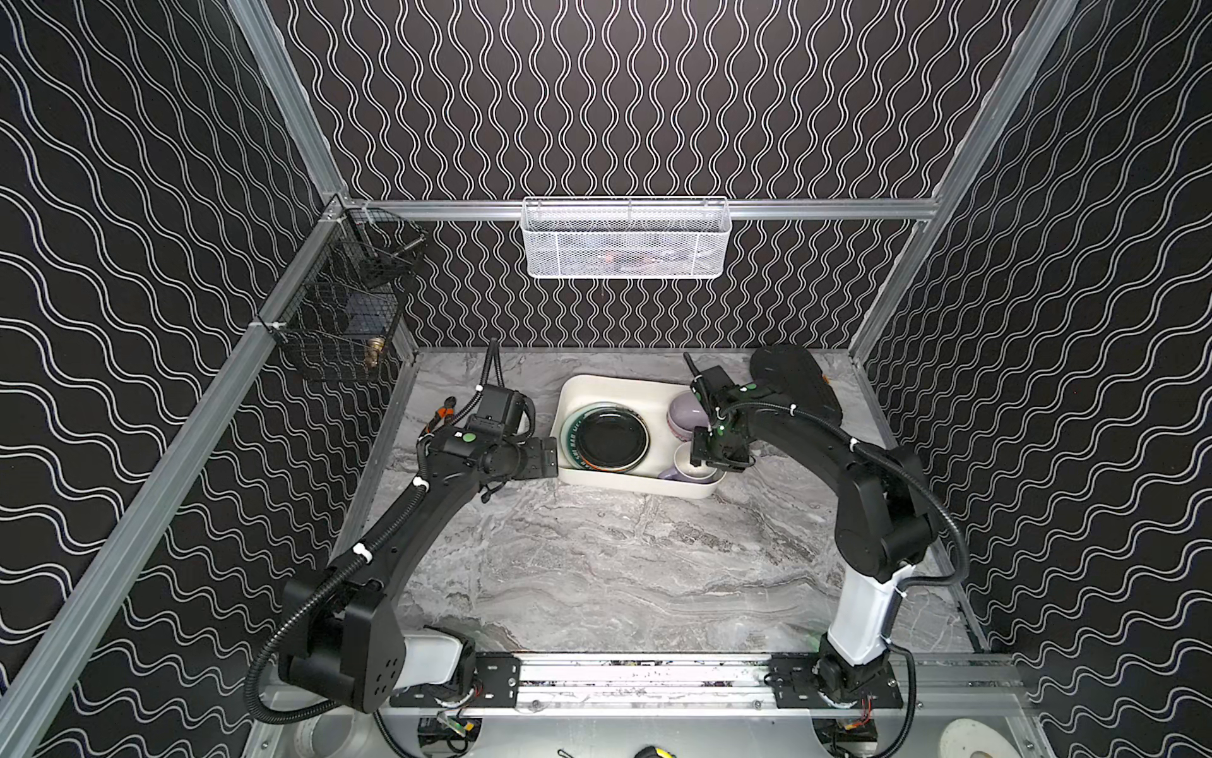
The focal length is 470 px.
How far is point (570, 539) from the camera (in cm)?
91.3
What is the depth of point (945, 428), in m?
0.927
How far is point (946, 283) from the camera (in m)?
0.942
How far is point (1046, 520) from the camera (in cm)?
70.7
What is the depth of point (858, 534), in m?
0.515
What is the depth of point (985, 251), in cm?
84.1
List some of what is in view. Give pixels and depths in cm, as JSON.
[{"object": "black zipper case", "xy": [803, 369], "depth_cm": 111.0}, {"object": "white wire mesh basket", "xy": [683, 242], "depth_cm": 96.3}]
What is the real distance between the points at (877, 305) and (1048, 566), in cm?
64.8
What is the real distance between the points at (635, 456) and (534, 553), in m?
0.274
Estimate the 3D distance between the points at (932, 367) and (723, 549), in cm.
57.5
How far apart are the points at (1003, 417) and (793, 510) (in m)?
0.385
